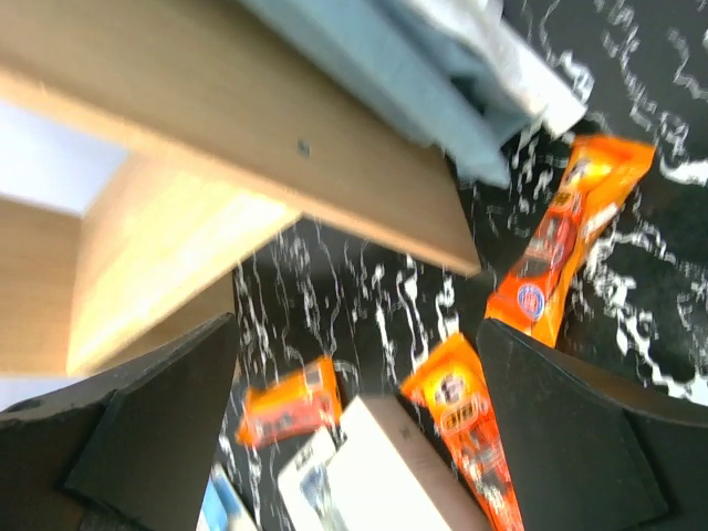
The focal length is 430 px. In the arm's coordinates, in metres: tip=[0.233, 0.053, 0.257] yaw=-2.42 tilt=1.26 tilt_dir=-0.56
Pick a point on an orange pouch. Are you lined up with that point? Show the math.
Orange pouch: pixel (605, 165)
Going straight down, the gripper lands at: (578, 361)
Gap right in the image ~ 0.050 m
Gap up in the image ~ 0.125 m
Image right, in the arm's axes = (cos(yaw), sin(yaw)) = (cos(-2.42), sin(-2.42)) = (-0.751, -0.661)
Image up, in the arm's axes = (-sin(yaw), cos(yaw)) = (0.661, -0.751)
Move = gap right * image right + gap up * image up = 0.050 * (-0.751, -0.661) + 0.125 * (0.661, -0.751) = (0.045, -0.127) m
Target = tip + move = (0.233, 0.053) + (0.045, -0.127) = (0.278, -0.074) m
Length of the move = sqrt(0.045**2 + (-0.127)**2) = 0.135 m
Lined up (within 0.02 m)? 0.135 >= 0.02, so no
